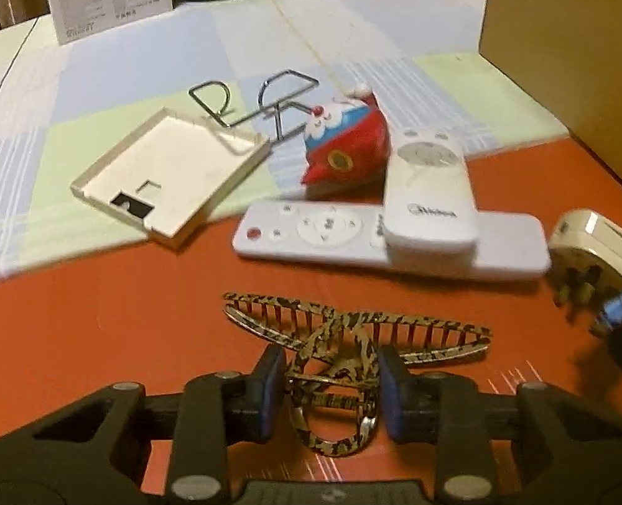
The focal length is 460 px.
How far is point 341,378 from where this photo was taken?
0.164 metres

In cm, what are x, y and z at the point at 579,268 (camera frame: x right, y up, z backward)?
(11.7, -0.7, -17.9)

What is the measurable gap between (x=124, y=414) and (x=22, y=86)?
39.1 centimetres

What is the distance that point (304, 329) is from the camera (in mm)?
191

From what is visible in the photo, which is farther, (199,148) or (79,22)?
(79,22)

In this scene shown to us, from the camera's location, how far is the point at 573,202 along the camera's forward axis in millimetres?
246

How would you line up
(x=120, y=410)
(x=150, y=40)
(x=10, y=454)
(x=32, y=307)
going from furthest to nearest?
1. (x=150, y=40)
2. (x=32, y=307)
3. (x=120, y=410)
4. (x=10, y=454)

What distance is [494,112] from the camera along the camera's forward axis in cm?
30.5

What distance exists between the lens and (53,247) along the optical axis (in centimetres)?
22.2

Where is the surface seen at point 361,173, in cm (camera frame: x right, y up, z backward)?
(2.5, 4.0, -23.2)

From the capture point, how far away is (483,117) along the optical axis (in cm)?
29.9

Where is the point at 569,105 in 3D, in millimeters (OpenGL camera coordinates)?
(184, 105, -283)

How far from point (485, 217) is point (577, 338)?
0.239ft

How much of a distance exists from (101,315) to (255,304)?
2.86 inches

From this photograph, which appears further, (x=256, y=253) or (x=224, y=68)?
(x=224, y=68)

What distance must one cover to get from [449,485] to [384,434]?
103 millimetres

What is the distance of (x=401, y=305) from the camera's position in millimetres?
201

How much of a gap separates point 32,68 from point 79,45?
2.16 inches

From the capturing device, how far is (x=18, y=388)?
0.555 ft

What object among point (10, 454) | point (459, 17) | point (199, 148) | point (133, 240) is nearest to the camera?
point (10, 454)

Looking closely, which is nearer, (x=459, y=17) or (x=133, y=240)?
(x=133, y=240)

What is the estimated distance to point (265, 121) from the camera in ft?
0.962

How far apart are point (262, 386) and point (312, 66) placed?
291mm
